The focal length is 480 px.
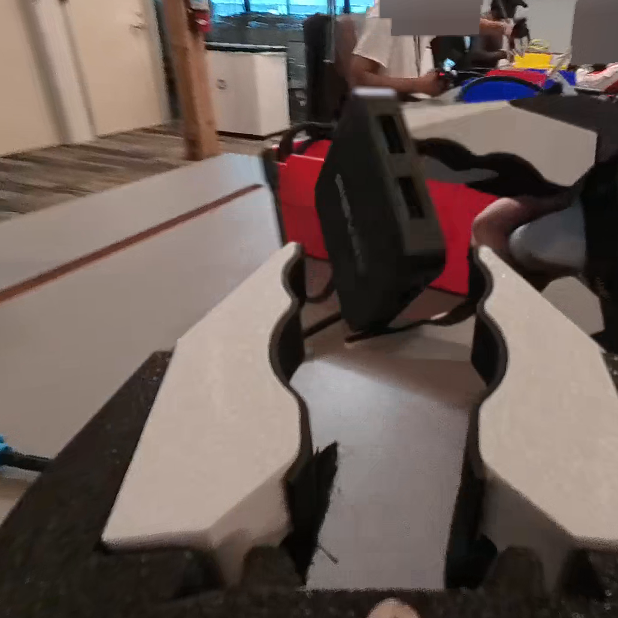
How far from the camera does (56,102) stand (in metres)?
4.298

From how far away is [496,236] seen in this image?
22.1 centimetres

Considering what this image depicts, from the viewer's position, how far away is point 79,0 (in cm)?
424.9

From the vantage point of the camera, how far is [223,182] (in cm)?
74.5

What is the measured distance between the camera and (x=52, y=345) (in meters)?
0.375

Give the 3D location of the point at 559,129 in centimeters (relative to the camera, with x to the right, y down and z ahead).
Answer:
(9.7, -6.8, 16.9)

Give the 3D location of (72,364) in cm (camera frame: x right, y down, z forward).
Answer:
(-15.0, 3.7, 35.4)

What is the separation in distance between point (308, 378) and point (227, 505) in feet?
0.839

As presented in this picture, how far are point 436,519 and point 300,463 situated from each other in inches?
7.12

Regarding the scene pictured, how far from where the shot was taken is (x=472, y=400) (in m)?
0.293

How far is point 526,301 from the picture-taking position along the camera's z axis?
10.0cm

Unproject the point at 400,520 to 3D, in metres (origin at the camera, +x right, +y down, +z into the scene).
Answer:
(0.046, 0.100, 0.225)

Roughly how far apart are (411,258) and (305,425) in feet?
0.192

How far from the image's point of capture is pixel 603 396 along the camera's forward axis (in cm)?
7.6

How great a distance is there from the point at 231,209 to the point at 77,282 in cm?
22.6

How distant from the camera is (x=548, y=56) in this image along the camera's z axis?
312.4 centimetres
